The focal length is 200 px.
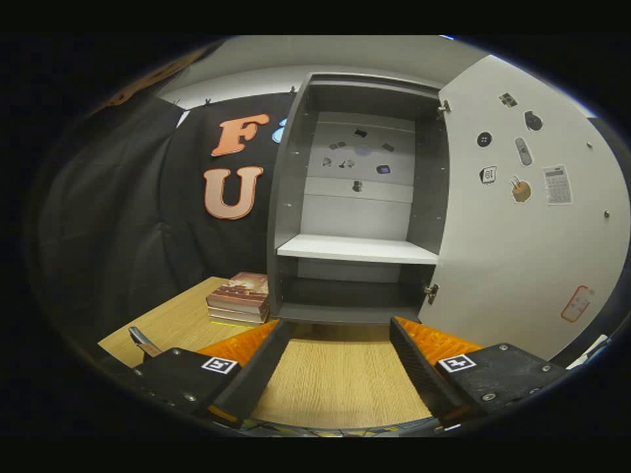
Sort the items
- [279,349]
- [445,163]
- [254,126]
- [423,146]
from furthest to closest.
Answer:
[254,126] > [423,146] > [445,163] > [279,349]

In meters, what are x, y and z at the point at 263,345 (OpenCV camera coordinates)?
(-0.034, 0.073, 0.099)

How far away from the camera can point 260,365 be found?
81mm

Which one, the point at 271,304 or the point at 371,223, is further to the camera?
the point at 371,223

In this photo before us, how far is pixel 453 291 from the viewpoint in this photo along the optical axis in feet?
1.077

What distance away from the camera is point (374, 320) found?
0.452 m

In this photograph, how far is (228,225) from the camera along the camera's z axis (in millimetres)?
878

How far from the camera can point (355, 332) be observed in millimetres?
512

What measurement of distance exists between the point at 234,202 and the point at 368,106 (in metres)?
0.729

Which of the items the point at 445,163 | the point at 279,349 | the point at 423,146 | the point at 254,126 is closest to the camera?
the point at 279,349

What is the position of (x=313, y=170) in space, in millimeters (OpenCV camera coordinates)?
(-11, -278, 700)

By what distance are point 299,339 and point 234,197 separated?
72.1cm

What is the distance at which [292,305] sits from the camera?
50.8 cm

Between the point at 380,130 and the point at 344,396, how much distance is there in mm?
956

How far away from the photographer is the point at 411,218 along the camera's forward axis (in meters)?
0.670

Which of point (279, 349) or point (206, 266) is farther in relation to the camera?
point (206, 266)

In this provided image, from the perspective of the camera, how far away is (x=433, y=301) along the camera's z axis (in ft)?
1.312

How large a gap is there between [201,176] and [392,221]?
90.7 centimetres

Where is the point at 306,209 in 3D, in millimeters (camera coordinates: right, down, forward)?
(-34, -111, 730)

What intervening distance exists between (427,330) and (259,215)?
0.853 m

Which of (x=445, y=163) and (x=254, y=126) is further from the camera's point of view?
(x=254, y=126)

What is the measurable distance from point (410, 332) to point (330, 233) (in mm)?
640

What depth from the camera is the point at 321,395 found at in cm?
27.3
